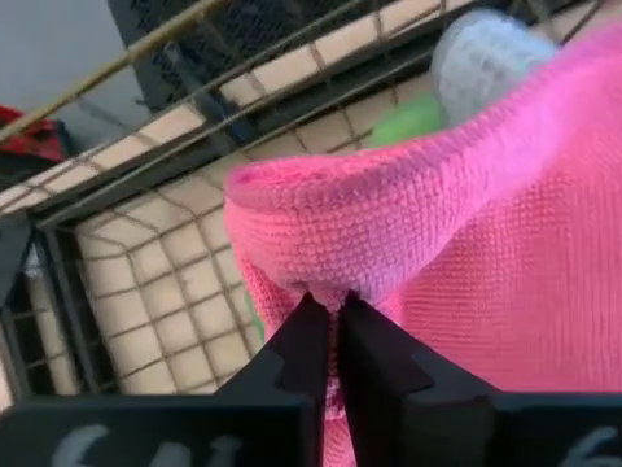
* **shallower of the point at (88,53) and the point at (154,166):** point at (154,166)
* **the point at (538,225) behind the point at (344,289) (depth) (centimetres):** 5
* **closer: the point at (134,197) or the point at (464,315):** point at (464,315)
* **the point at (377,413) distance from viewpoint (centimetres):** 7
